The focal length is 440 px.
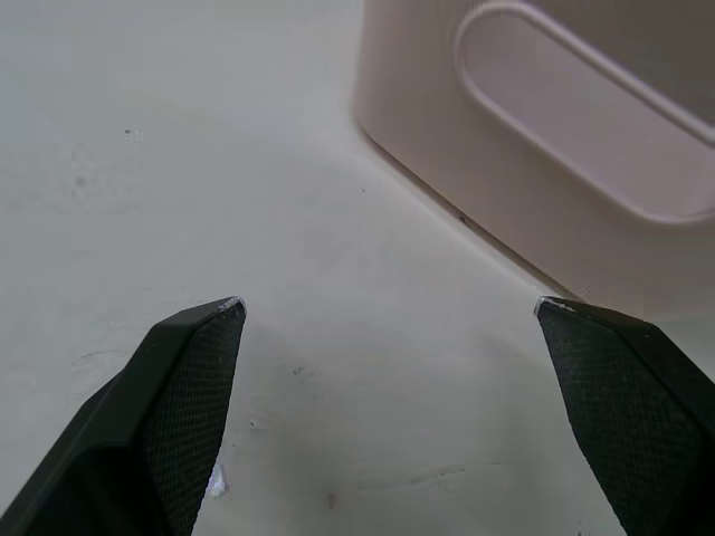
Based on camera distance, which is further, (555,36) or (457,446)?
(457,446)

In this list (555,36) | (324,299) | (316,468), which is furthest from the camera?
(324,299)

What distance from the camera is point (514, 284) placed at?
0.146 metres

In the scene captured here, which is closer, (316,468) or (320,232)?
(316,468)

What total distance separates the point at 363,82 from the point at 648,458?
123mm

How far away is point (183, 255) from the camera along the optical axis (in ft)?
0.419

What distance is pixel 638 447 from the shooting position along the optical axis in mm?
66

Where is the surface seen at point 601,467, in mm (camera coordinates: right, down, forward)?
(42, 35, 75)

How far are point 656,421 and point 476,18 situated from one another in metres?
0.085

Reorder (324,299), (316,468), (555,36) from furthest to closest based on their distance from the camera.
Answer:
1. (324,299)
2. (316,468)
3. (555,36)

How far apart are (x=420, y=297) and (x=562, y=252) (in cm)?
4.5

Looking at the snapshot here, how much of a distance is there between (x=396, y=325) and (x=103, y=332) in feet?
0.265

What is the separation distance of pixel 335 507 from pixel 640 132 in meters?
0.114

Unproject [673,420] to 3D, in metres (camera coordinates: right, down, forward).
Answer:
(0.043, 0.021, 0.059)

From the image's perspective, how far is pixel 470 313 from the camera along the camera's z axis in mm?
138

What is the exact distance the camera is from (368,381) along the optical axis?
122 millimetres

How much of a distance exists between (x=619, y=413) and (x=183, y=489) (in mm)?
70

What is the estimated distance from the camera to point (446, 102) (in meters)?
0.117

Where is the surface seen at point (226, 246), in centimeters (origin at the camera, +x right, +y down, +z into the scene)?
(-4.0, -0.6, 13.2)

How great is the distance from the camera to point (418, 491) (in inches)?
4.42

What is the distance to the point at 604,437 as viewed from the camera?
7.4cm

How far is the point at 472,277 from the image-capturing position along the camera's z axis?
14.5 centimetres

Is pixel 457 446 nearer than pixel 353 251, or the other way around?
pixel 457 446
